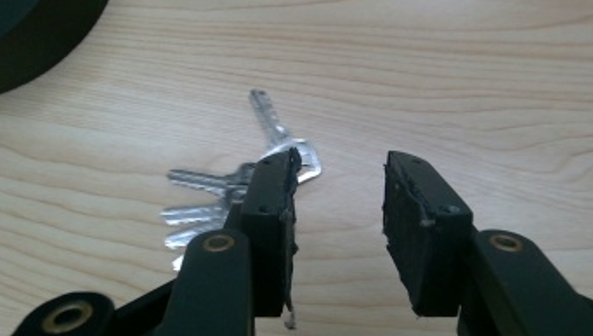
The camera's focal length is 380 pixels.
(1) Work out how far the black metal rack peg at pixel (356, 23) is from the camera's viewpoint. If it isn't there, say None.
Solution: None
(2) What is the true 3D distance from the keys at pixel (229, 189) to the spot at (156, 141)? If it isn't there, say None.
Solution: 4.5 centimetres.
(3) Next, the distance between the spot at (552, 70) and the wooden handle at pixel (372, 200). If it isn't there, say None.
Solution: None
